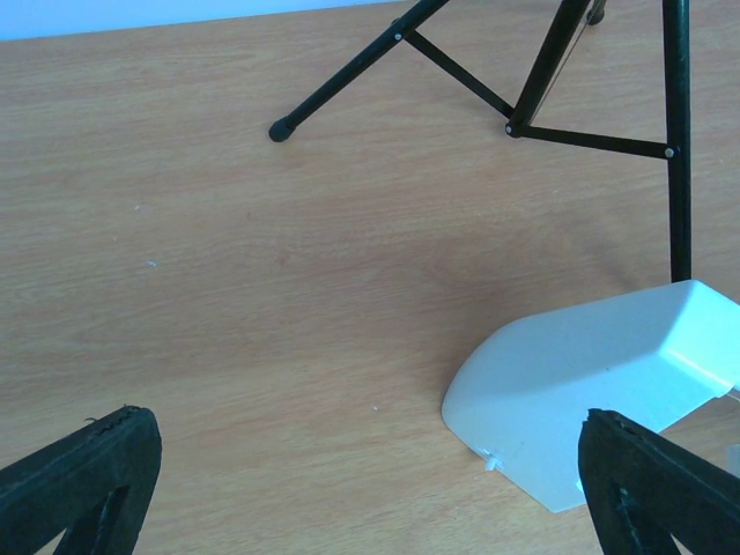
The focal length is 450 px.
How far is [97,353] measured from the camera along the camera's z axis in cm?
34.7

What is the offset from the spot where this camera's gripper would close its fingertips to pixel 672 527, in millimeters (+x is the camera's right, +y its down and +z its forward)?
(45, 4, -29)

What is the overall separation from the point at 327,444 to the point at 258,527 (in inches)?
2.73

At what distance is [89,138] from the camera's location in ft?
1.426

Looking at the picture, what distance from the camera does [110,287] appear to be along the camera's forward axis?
37.0 cm

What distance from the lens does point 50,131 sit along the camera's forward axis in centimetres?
43.7

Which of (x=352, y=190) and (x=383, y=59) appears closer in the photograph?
(x=352, y=190)

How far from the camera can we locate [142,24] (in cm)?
50.2

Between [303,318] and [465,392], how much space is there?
5.57 inches

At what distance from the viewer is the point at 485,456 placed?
0.317 metres

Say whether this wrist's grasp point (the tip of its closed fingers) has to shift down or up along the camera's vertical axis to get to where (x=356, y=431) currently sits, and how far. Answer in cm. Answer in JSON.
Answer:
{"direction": "down", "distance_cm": 8.2}

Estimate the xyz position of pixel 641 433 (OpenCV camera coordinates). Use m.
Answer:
(0.048, 0.028, 0.078)

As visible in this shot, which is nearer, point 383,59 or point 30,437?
point 30,437

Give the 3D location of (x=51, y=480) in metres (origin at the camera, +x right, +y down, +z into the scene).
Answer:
(-0.045, 0.030, 0.065)

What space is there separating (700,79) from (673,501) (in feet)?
1.990

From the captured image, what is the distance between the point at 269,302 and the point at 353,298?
0.068 meters

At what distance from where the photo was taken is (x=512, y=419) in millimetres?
258

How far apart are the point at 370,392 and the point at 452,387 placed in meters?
0.062

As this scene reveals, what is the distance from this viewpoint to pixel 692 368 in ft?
0.518

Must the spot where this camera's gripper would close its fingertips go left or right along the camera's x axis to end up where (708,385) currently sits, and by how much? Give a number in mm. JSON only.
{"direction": "right", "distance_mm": 119}

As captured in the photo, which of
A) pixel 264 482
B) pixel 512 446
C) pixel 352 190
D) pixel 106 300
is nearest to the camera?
pixel 512 446

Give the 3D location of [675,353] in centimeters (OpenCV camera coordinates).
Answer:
(11.0, 2.8, 16.0)

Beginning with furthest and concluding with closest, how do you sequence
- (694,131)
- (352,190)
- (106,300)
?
(694,131) > (352,190) > (106,300)

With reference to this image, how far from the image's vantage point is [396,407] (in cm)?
33.9

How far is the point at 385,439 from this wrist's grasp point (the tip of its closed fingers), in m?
0.250
